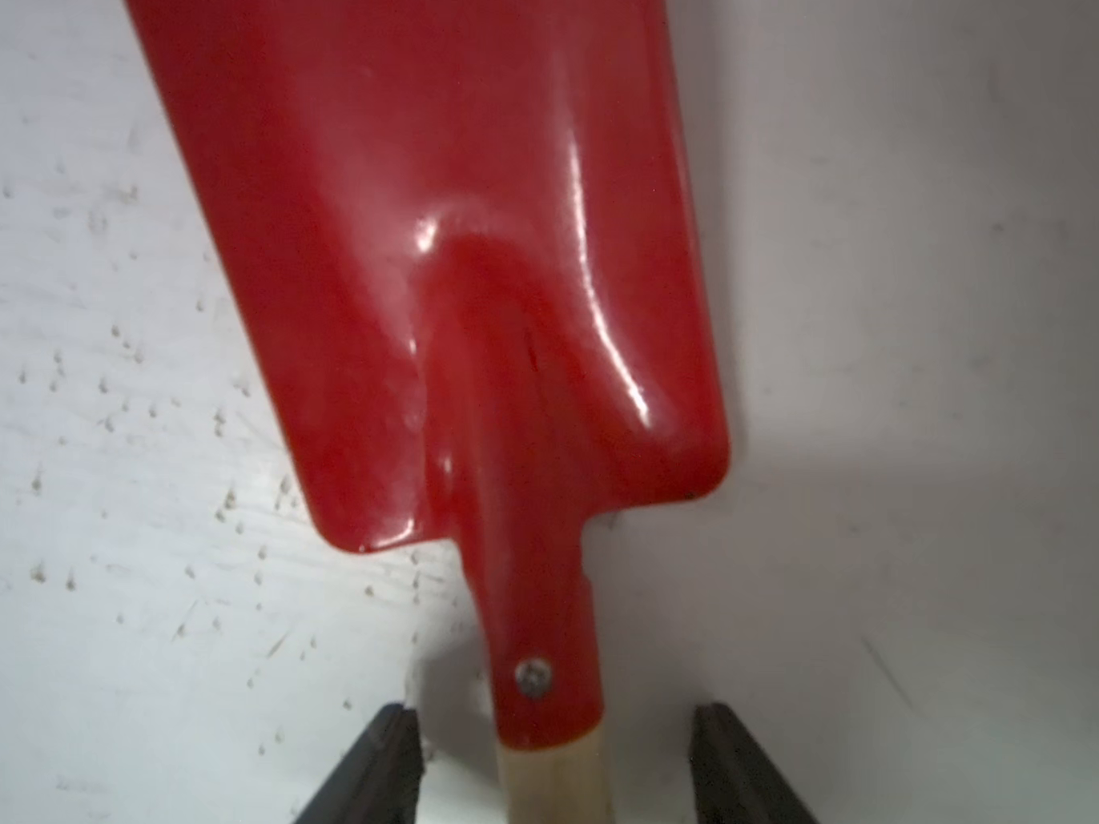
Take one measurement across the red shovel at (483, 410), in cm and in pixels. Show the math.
True size: about 6.6 cm
Edge pixels: (286, 439), (717, 376)
Size in pixels = sqrt((717 - 286)^2 + (439 - 376)^2) = 436 px
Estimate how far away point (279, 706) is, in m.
0.10
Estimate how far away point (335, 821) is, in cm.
6.8
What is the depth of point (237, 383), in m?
0.09
